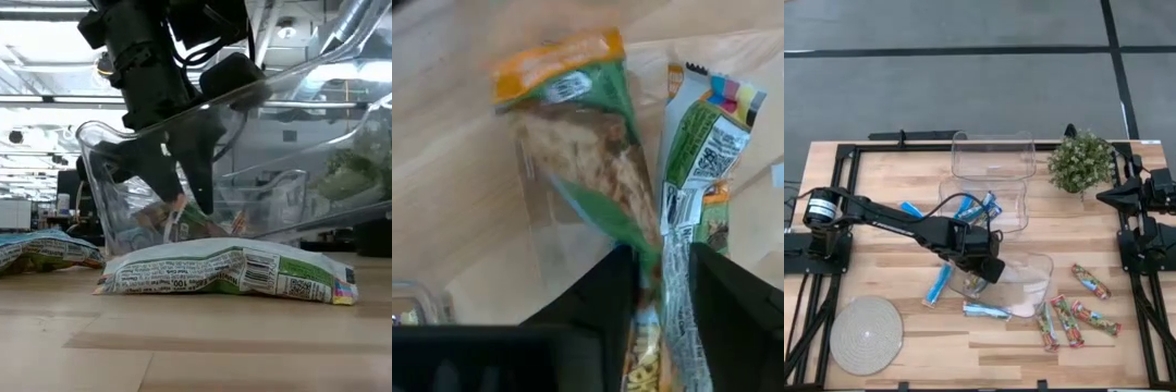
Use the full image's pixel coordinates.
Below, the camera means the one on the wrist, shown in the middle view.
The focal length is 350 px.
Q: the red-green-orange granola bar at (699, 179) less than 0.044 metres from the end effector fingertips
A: yes
